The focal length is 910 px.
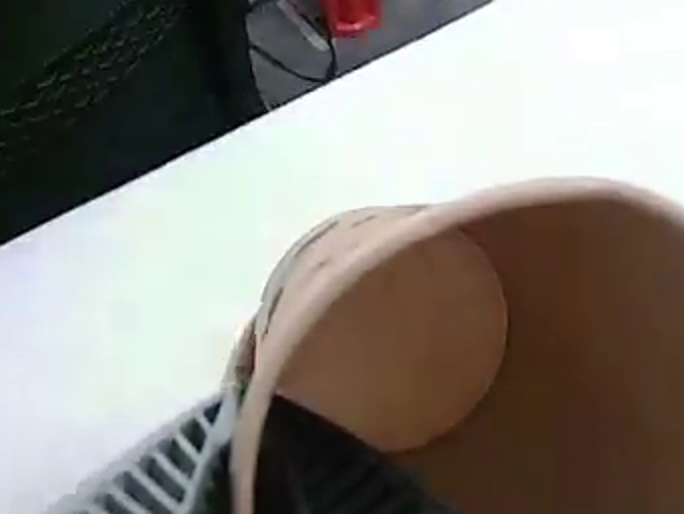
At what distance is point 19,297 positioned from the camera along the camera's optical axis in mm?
386

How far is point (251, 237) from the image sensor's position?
1.290ft

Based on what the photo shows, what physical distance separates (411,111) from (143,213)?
0.13m

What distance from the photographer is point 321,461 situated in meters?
0.11

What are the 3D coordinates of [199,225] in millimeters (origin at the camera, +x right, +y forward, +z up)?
(-63, 396, 14)

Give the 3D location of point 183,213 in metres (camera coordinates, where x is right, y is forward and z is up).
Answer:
(-0.071, 0.399, 0.020)

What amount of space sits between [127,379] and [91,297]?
4.1 centimetres

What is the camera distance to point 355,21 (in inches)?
53.05

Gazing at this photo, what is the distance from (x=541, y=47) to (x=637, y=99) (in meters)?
0.05

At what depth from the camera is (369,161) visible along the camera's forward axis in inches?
16.02

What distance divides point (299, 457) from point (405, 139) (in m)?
0.31

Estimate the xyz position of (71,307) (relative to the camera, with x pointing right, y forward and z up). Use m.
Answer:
(-0.116, 0.383, -0.021)

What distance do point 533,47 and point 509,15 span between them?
21 millimetres

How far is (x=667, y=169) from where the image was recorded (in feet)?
1.31

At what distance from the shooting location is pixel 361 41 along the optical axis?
4.545 feet

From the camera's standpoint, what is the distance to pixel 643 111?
413 millimetres

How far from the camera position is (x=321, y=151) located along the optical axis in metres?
0.41
